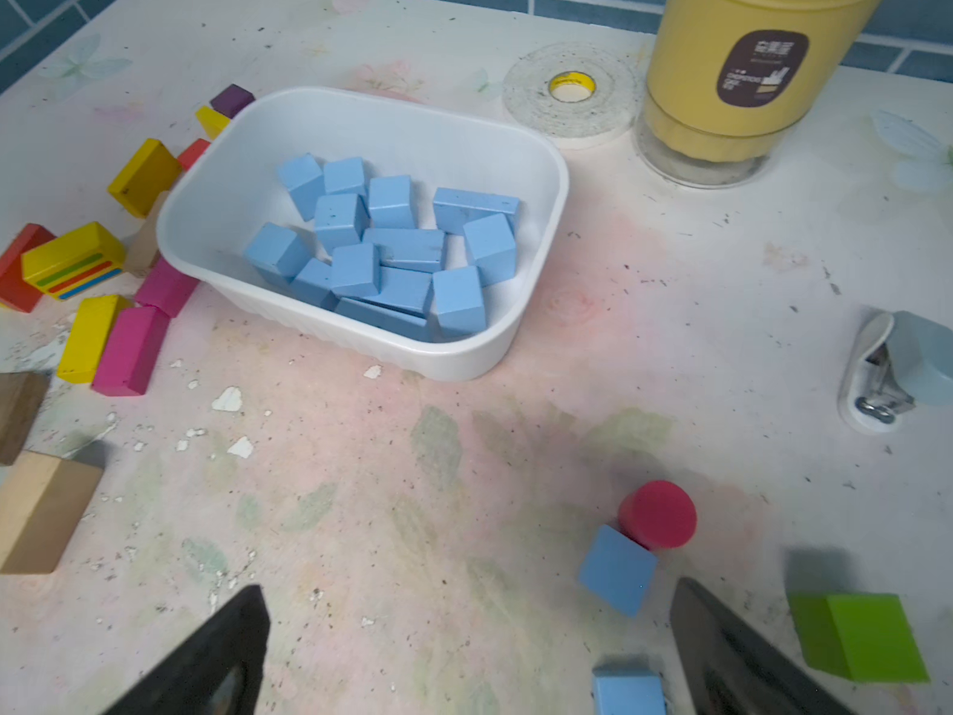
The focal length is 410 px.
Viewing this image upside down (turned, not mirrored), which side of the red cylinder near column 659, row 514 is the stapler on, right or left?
left
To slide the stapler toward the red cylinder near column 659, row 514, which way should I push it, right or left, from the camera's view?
left
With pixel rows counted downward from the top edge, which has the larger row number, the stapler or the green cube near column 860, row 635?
the green cube
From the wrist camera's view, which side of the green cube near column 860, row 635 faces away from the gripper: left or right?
right
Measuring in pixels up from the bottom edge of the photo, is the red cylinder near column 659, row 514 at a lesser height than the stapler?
yes
